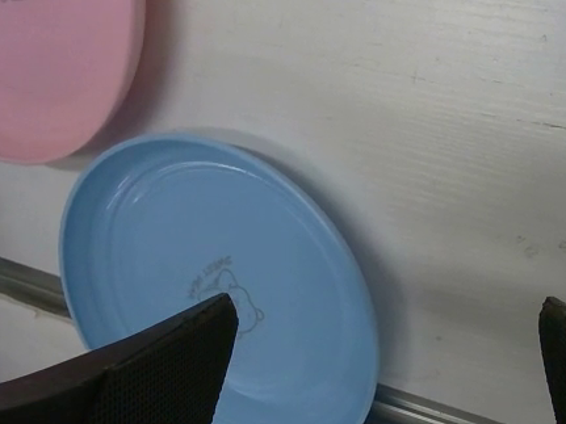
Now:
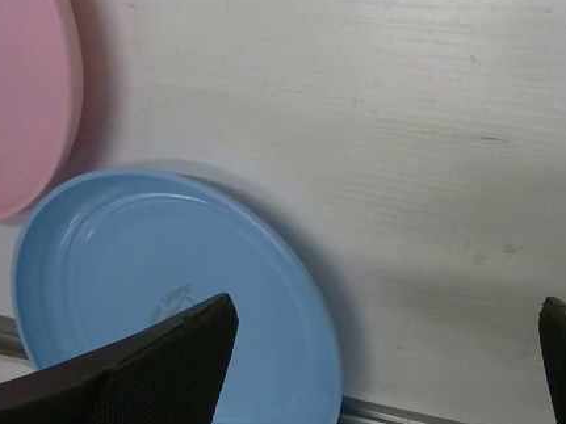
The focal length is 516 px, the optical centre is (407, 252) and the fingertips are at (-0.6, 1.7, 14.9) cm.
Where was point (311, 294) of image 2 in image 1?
[352, 277]
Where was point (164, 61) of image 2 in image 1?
[222, 26]
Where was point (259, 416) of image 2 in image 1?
[290, 396]
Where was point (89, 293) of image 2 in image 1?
[132, 258]
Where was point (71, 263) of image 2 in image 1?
[117, 226]
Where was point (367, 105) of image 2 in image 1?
[426, 83]
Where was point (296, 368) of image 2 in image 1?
[331, 350]
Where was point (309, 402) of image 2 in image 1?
[342, 386]
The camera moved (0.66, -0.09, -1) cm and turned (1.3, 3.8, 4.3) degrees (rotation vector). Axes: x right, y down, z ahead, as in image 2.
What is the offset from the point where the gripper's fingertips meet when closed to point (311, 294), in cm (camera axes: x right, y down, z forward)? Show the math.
Match in image 1: (352, 277)
Lens distortion: small
Corrected for the turn = (352, 277) rotated by (-1.3, -3.8, -4.3) degrees = (320, 294)
Shift in x = 320 - 311 = 9 px, too small to triangulate
Estimated depth: about 24.7 cm
Right of the camera = (x - centre x) * depth / focal length = (311 - 407) * 24.7 / 516 = -4.6 cm
Down from the camera = (y - centre y) * depth / focal length = (294 - 252) * 24.7 / 516 = 2.0 cm
Offset = (right, down, depth) - fingertips = (-4.6, 2.0, 24.7) - (-0.6, 1.7, 14.9) = (-4.0, 0.3, 9.8) cm
Between the fingers? no
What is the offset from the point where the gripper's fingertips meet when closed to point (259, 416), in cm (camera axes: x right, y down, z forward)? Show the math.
Match in image 1: (290, 396)
Lens distortion: small
Corrected for the turn = (290, 396) rotated by (-1.3, -3.8, -4.3) degrees = (264, 421)
Shift in x = 264 - 259 = 5 px, too small to triangulate
Estimated depth: about 30.3 cm
Right of the camera = (x - centre x) * depth / focal length = (259 - 407) * 30.3 / 516 = -8.7 cm
Down from the camera = (y - centre y) * depth / focal length = (416 - 252) * 30.3 / 516 = 9.6 cm
Offset = (right, down, depth) - fingertips = (-8.7, 9.6, 30.3) - (-0.6, 1.7, 14.9) = (-8.1, 7.9, 15.4) cm
Between the fingers? no
